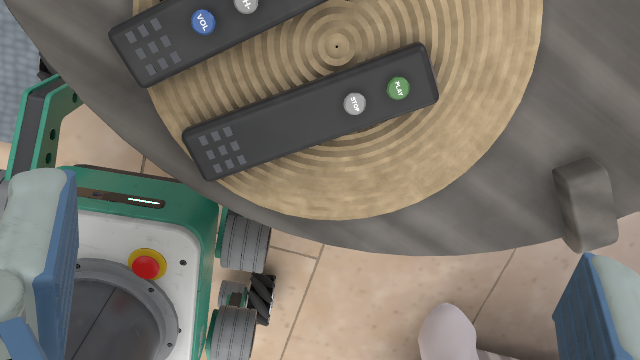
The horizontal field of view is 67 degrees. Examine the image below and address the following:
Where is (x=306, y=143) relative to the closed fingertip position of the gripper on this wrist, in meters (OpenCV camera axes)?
(-0.013, -0.045, 0.233)

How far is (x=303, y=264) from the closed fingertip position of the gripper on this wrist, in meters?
0.970

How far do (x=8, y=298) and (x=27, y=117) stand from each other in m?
0.682

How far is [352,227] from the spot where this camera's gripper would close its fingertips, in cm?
29.2

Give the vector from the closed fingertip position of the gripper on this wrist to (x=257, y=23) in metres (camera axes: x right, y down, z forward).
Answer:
(-0.045, -0.122, 0.196)

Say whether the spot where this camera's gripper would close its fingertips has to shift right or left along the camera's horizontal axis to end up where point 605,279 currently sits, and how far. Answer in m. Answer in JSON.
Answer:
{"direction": "right", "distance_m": 0.064}

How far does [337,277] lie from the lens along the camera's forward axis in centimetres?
109.5

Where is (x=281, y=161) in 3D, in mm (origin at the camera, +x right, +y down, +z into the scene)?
(-31, -15, 386)

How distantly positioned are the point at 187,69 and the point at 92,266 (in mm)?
351

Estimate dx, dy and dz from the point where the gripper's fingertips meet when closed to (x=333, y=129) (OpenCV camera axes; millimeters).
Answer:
(7, -55, 228)

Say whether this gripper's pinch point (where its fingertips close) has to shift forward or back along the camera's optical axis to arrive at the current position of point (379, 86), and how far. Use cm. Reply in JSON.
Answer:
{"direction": "forward", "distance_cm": 21.4}

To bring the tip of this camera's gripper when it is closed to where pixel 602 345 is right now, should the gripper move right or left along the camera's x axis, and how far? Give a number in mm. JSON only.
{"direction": "right", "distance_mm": 53}

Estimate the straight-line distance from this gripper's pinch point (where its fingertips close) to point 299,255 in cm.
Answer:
95.7

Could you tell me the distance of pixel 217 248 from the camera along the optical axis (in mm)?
662

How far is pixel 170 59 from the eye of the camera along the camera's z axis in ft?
1.089

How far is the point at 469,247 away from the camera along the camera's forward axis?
1.393ft

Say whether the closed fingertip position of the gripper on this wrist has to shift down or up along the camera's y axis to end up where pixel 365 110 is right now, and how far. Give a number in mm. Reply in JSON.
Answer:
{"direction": "up", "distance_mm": 68}

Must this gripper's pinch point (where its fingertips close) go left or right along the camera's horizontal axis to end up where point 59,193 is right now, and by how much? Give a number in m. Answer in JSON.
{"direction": "left", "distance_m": 0.060}

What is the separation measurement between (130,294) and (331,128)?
0.382 metres

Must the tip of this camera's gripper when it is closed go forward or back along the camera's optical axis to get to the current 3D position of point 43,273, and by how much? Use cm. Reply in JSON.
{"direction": "back", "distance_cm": 4.3}
